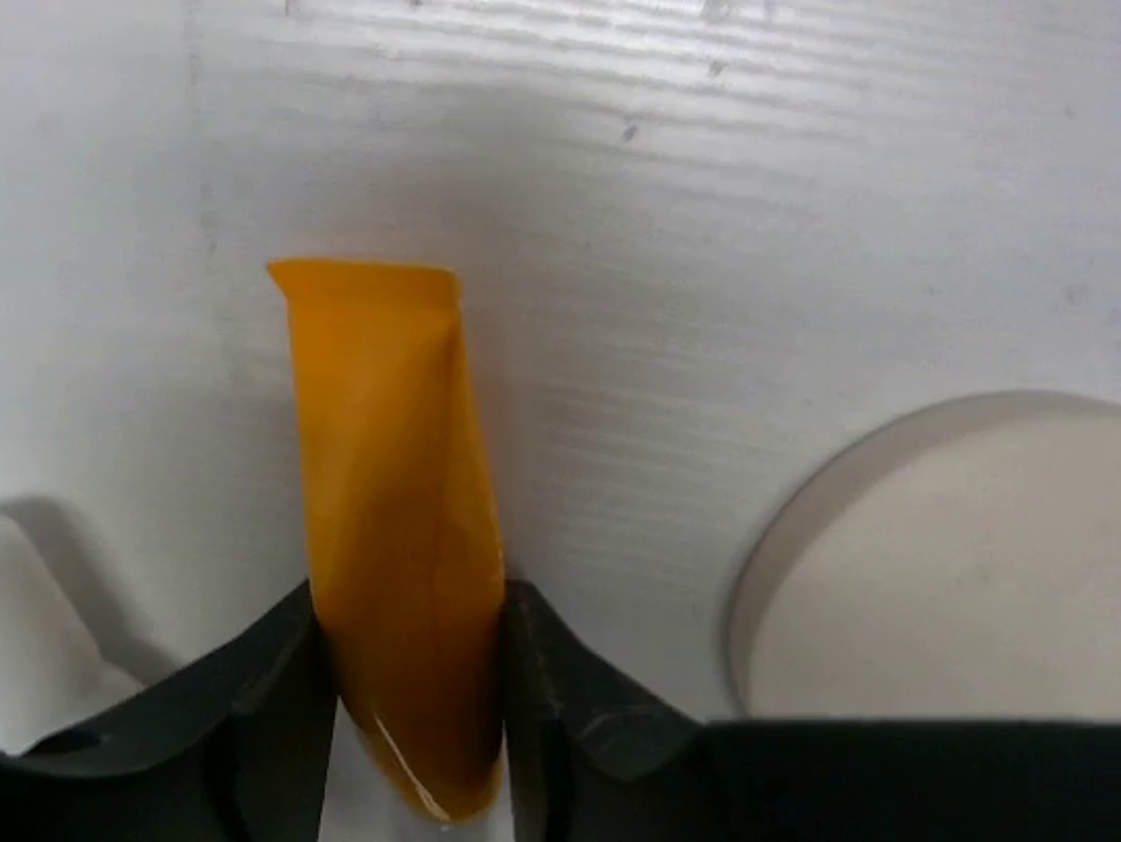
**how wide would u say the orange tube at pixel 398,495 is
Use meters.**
0.028 meters

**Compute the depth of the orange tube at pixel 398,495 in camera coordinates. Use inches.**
4.5 inches

